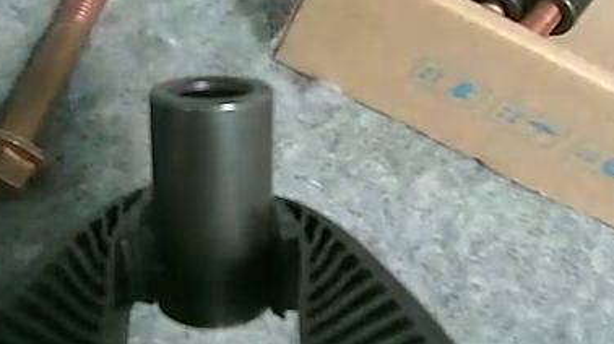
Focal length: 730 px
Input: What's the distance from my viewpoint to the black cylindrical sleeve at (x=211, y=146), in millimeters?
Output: 109
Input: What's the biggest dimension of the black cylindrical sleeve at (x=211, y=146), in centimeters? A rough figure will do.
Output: 4
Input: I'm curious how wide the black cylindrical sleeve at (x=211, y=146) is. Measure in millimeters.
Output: 20
